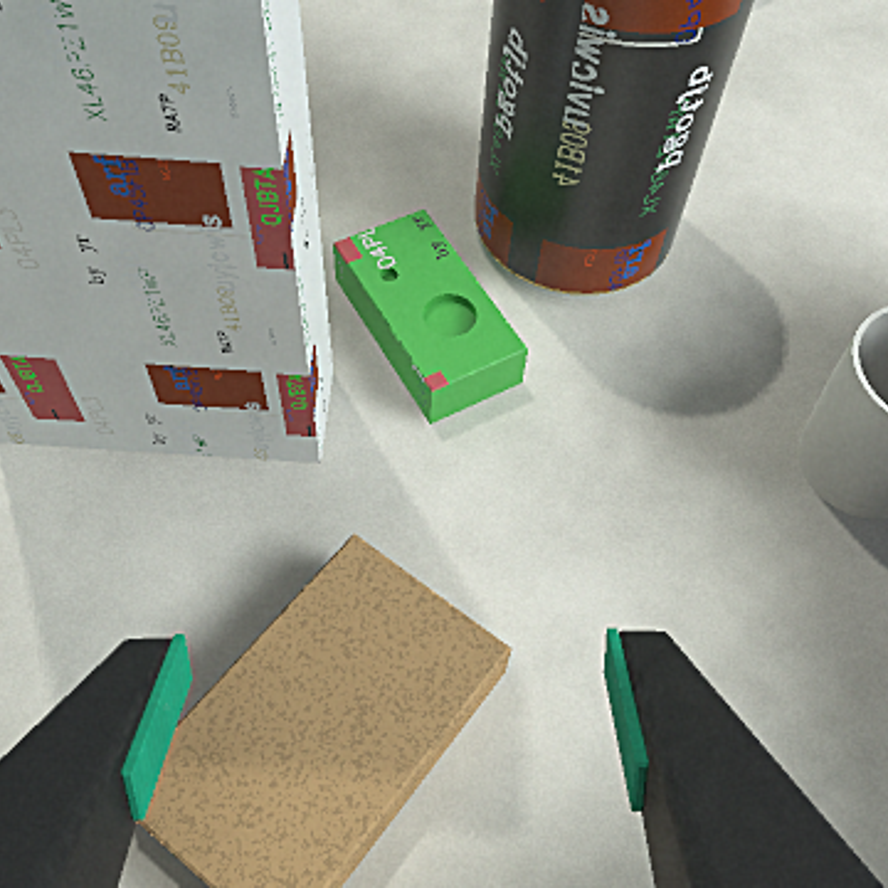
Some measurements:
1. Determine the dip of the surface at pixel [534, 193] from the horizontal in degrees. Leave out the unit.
90
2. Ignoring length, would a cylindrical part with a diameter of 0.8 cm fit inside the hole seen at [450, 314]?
Yes
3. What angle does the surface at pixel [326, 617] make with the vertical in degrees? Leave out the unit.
90
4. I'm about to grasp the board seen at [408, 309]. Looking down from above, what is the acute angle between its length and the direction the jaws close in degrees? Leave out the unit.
61
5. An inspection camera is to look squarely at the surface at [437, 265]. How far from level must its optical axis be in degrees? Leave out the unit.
90
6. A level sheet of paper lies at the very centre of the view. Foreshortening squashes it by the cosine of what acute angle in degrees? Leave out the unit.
32
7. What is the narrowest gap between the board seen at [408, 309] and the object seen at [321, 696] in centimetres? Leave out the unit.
4.8
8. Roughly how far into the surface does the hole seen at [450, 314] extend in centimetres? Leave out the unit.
0.4
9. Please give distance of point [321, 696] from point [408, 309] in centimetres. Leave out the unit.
11.5
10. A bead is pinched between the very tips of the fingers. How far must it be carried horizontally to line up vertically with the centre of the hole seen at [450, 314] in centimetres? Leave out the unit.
13.0
